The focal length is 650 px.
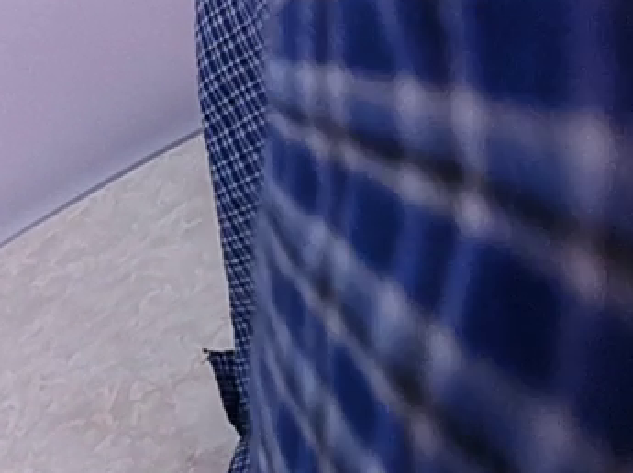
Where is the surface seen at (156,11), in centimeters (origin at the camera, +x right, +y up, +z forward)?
(-13.0, 19.0, 51.0)

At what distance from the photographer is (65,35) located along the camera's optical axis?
47.0 cm

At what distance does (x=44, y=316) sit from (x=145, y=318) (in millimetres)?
77

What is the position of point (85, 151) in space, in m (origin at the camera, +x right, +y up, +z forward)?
(-0.195, 0.076, 0.526)

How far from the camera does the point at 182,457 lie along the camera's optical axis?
0.997 feet

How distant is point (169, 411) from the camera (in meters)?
0.327

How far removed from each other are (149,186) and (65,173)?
0.086 metres

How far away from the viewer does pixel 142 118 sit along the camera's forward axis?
54.7 cm

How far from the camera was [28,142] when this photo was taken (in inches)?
19.29

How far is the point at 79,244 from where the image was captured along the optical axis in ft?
1.497

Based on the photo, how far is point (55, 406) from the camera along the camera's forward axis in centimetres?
34.1

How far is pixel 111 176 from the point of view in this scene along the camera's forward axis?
1.788 feet

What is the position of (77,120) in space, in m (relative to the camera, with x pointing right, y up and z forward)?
(-0.196, 0.100, 0.510)

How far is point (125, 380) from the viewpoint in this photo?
0.348 meters

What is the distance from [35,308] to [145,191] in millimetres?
132

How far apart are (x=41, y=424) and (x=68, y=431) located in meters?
0.021

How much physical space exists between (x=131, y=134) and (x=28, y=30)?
135 millimetres
